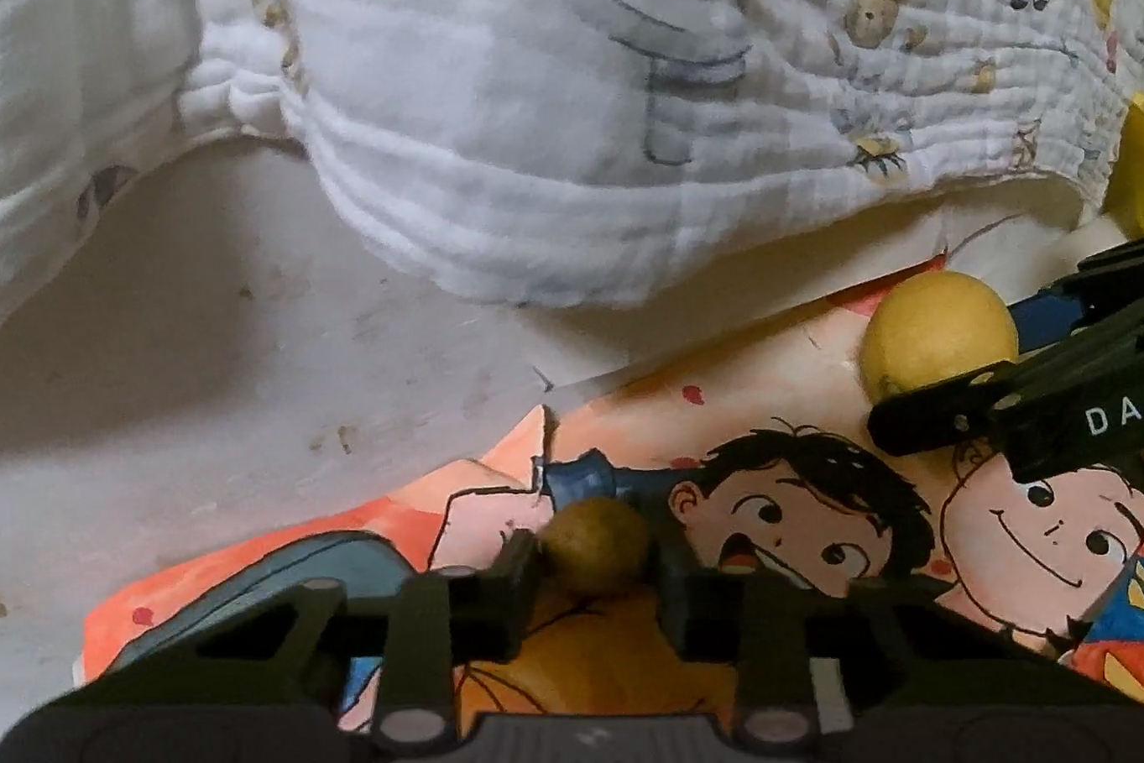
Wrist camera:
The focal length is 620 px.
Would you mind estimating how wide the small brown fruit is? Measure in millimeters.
About 27 mm.
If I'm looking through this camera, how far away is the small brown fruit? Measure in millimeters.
About 148 mm.
